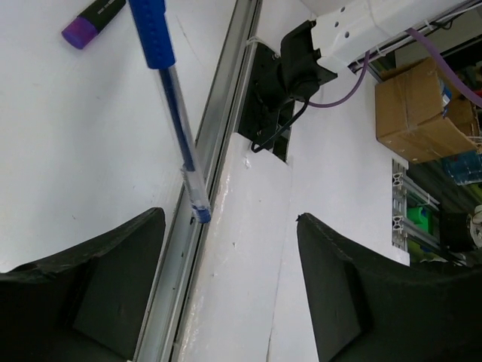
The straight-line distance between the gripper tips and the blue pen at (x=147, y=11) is 9.4 cm.
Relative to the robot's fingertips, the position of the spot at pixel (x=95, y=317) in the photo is lower.
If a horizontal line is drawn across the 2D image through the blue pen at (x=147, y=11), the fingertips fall below it.
